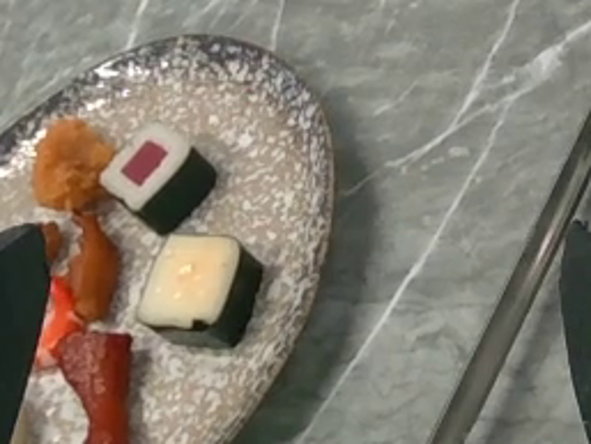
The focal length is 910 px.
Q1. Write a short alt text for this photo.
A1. Sushi pieces and other food sit on a speckled plate on a grey marbled surface, beside a metal rod.

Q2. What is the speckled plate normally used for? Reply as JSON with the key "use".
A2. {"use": "serving food"}

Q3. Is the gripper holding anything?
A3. No, the gripper's jaws are open and nothing is held between them.

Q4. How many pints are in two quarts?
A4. Four pints

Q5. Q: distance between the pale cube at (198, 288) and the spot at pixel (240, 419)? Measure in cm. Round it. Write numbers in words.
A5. Six centimetres

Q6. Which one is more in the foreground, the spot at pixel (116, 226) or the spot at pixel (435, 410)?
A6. The spot at pixel (435, 410)

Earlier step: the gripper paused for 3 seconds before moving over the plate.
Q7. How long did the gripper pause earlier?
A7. 3 seconds

